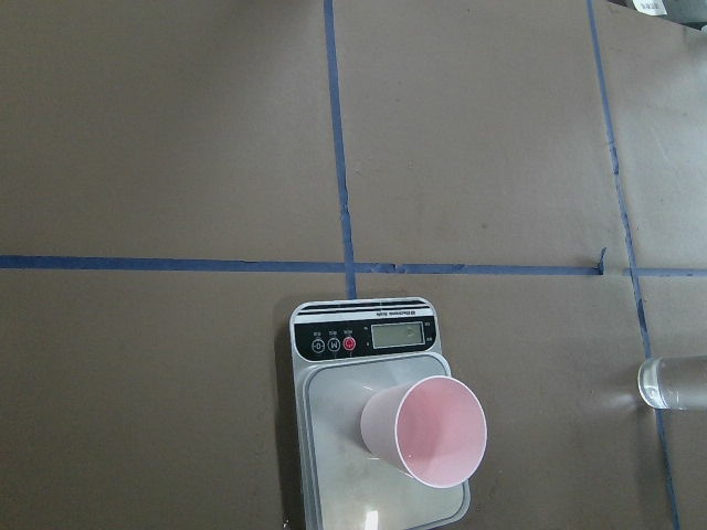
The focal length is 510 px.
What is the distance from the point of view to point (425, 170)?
55.6 centimetres

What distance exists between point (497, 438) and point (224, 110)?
1.377 feet

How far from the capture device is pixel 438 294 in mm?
531

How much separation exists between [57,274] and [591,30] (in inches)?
28.72

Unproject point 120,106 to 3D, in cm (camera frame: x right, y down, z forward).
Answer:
(-20.1, -14.0, 44.3)

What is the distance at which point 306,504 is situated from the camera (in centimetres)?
41.6

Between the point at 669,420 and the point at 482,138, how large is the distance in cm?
41.2

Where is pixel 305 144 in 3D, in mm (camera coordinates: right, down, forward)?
(-48, -122, 506)

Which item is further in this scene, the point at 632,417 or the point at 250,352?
the point at 632,417

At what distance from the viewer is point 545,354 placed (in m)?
0.57

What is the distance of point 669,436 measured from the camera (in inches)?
24.35

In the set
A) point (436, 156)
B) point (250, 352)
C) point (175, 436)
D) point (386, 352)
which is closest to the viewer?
point (175, 436)

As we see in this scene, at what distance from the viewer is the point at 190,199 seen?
0.45 meters

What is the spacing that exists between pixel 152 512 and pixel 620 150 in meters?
0.68

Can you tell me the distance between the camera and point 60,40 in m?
0.43

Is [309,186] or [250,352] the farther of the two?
[309,186]

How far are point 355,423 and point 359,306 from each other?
0.340 ft

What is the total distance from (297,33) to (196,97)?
134 mm

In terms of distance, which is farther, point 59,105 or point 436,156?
point 436,156

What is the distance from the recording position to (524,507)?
519 millimetres

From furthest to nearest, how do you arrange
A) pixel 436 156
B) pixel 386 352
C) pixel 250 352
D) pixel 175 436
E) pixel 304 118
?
1. pixel 436 156
2. pixel 304 118
3. pixel 386 352
4. pixel 250 352
5. pixel 175 436

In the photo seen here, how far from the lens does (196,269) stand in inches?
17.34

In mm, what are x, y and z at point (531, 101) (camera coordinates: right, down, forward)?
(222, -209, 642)
